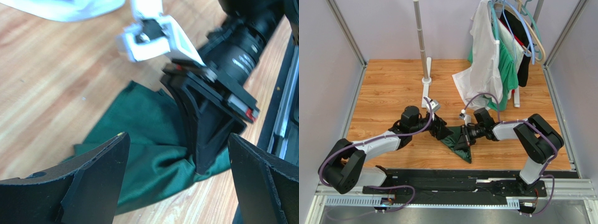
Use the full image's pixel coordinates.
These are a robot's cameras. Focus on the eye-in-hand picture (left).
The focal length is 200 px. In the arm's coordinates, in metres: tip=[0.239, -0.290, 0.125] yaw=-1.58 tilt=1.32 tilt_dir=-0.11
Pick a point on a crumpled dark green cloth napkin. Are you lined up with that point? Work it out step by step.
Crumpled dark green cloth napkin: pixel (141, 140)
Where the gripper would land, going straight down: (144, 163)
Gap right in the picture ≈ -0.004 m
Gap up in the picture ≈ 0.030 m
Picture right, in the arm's axes = (cos(yaw), sin(yaw)) = (cos(-1.58), sin(-1.58)) = (-0.009, -1.000)
Picture up, in the arm's axes = (-sin(yaw), cos(yaw)) = (1.000, -0.009)
Move = gap right · picture right + gap up · picture up = -0.004 · (-0.009, -1.000) + 0.030 · (1.000, -0.009) = (0.030, 0.004) m
Goal = tip + move = (0.239, -0.290) + (0.030, 0.004) = (0.269, -0.286) m
Distance to move = √(0.030² + 0.004²) = 0.030 m
Lined up (within 0.02 m)? 0.030 ≥ 0.02, so no
